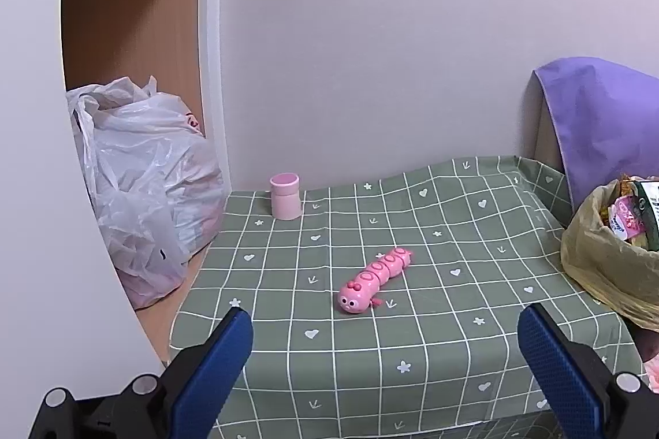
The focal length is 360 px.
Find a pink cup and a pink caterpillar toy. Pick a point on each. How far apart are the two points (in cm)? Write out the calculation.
Pink cup: pixel (285, 196), depth ≈ 54.8 cm
Pink caterpillar toy: pixel (374, 279), depth ≈ 42.4 cm
Difference across the image ≈ 18.1 cm
Depth difference = 54.8 - 42.4 = 12.4 cm
Distance = √(difference across the image² + depth difference²) = √(18.1² + 12.4²) = 21.9 cm
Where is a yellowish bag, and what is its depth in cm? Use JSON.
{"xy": [639, 265], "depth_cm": 35.7}
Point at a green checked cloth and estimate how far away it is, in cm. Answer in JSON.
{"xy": [434, 357], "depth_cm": 35.0}
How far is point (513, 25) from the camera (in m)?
0.554
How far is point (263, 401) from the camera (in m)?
0.330
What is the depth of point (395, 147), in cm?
65.3
